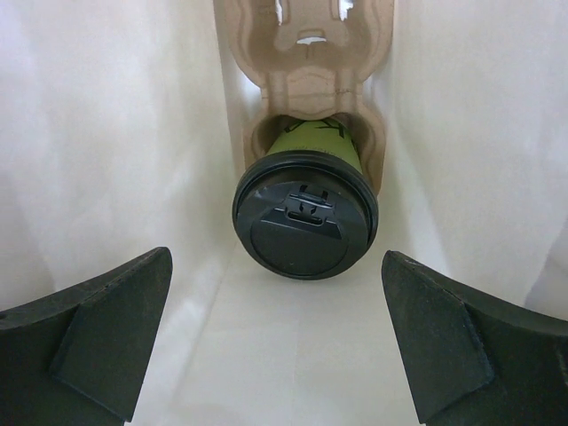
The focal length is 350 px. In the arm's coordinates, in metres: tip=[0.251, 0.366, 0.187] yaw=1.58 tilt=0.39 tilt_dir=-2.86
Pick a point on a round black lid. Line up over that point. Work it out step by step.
Round black lid: pixel (306, 209)
Spot straight below the gripper: (289, 191)
Error right in the picture: about 0.011 m
Error up in the picture: about -0.012 m
Picture right, in the arm's axes = (cos(yaw), sin(yaw)) = (cos(1.58), sin(1.58)) = (-0.009, 1.000)
Picture up, in the arm's axes = (-sin(yaw), cos(yaw)) = (-1.000, -0.009)
Move = error right * picture right + error up * picture up = 0.011 * (-0.009, 1.000) + (-0.012) * (-1.000, -0.009) = (0.012, 0.011) m
Goal = tip + move = (0.251, 0.366) + (0.012, 0.011) = (0.263, 0.377) m
Length of the move = sqrt(0.012^2 + 0.011^2) = 0.016 m
Lined up to begin with (within 0.02 m)? 0.016 < 0.02, so yes
